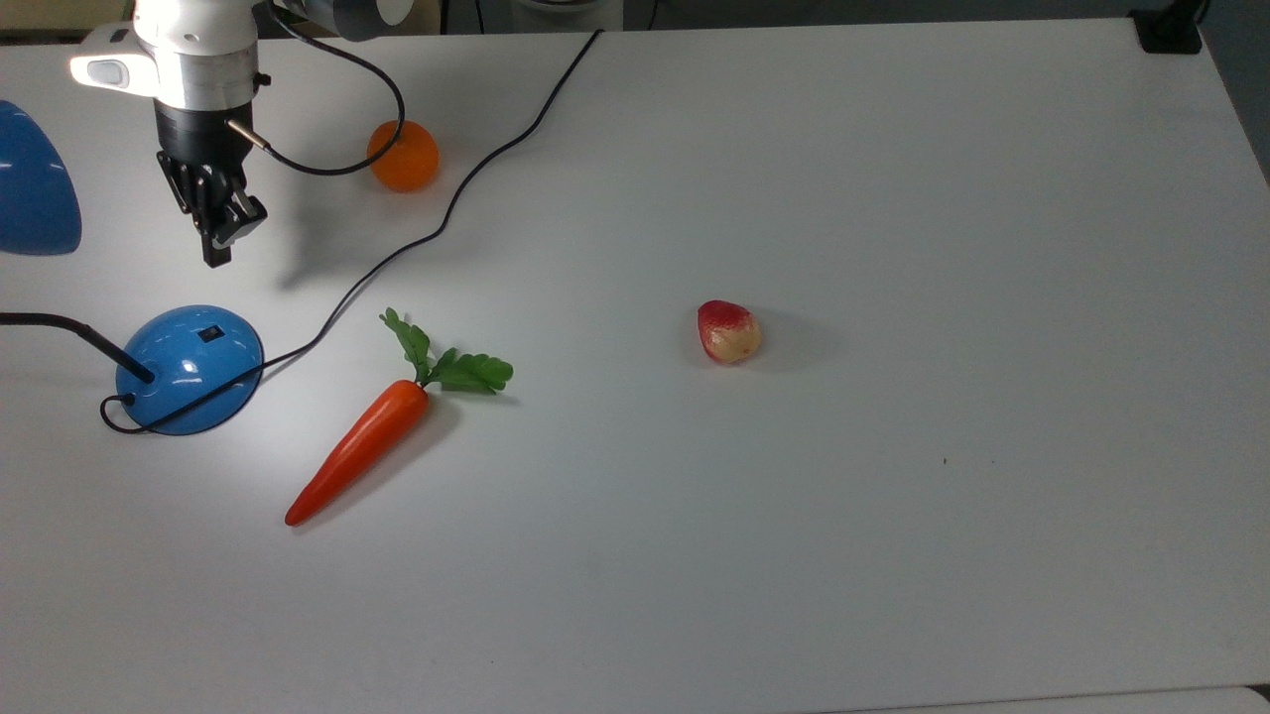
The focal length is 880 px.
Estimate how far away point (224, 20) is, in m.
0.662
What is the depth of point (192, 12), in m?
0.645
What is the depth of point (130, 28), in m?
0.698
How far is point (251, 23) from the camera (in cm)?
69.2
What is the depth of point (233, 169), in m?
0.751
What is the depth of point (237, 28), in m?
0.676
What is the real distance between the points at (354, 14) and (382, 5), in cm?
2.3
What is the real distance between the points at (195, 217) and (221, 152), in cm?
10.3
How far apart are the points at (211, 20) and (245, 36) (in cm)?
3.2
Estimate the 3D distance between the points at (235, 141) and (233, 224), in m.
0.075
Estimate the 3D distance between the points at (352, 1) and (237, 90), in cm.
11.8
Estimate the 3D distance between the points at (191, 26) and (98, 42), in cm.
9.3
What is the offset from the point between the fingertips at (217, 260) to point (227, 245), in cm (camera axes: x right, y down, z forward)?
1.8, -1.2, -1.9
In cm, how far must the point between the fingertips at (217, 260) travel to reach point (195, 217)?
5.2
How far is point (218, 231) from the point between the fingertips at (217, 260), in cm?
6.2
